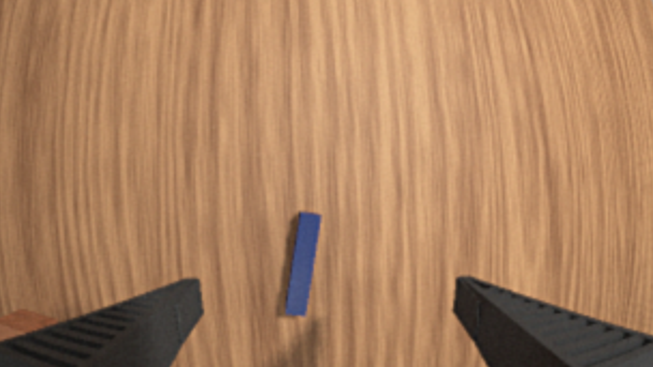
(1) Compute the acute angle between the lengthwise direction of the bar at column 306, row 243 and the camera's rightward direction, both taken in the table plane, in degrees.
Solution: 81
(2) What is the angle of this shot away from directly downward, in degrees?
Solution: 7
